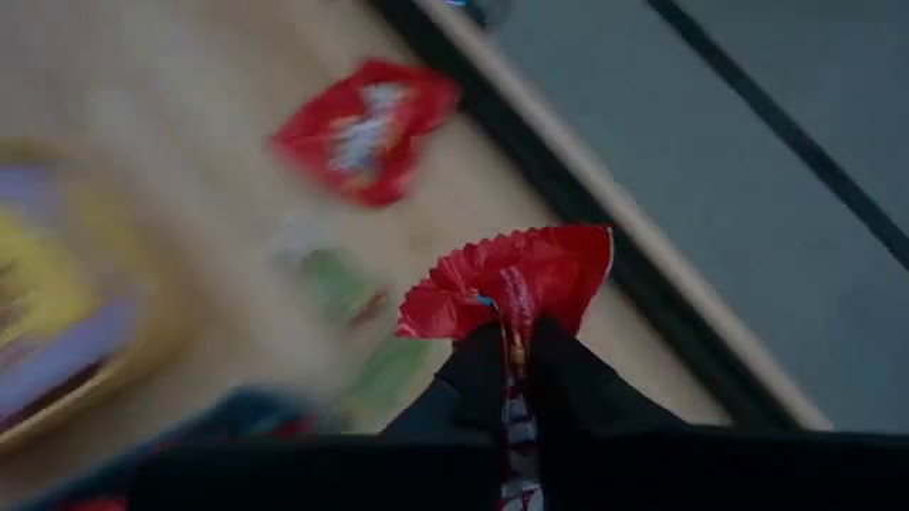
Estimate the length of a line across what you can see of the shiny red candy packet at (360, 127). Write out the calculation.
True size ≈ 7.4 cm
Edge pixels: (328, 186), (396, 64)
Size in pixels = √((396 - 328)² + (186 - 64)²) = 140 px
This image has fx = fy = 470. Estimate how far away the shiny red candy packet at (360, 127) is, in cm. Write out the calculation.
Depth = focal length · true size / size in pixels = 470 · 7.4 / 140 = 24.8 cm
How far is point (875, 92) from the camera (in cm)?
106.5
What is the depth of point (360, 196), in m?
0.23
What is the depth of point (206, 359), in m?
0.22
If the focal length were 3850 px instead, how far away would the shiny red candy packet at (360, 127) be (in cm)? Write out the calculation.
Depth = focal length · true size / size in pixels = 3850 · 7.4 / 140 = 203.5 cm
